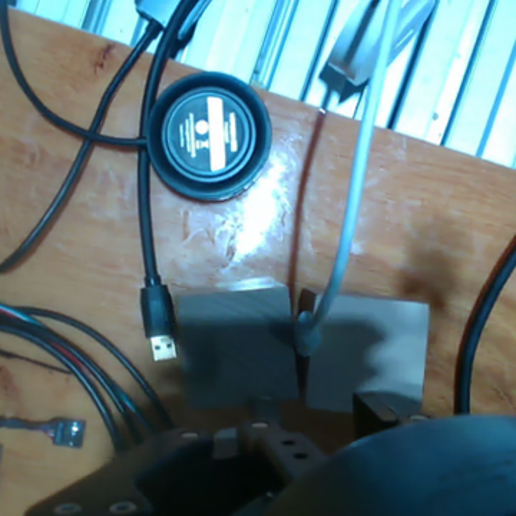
Question: Would a 80 mm slot accommodate the black puck at (209, 126) widthwise? Return a boolean.
Answer: True

Question: Can you tell how far the black puck at (209, 126) is from the camera? Roughly is fine. Tell me briefly.
Answer: It's about 305 mm away.

